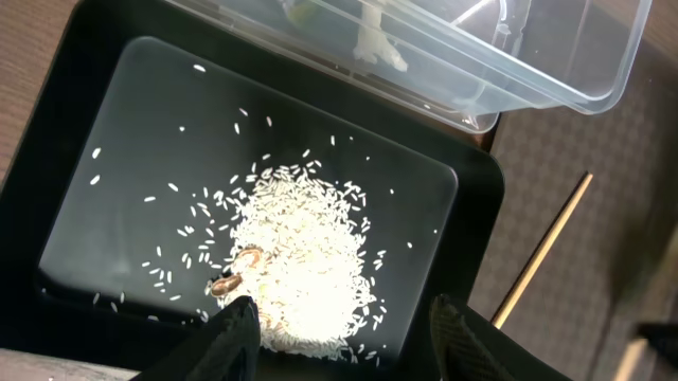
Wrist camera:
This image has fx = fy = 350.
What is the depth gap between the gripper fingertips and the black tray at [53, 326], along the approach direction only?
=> Something like 6.2 cm.
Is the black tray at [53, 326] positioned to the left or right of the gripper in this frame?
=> Left!
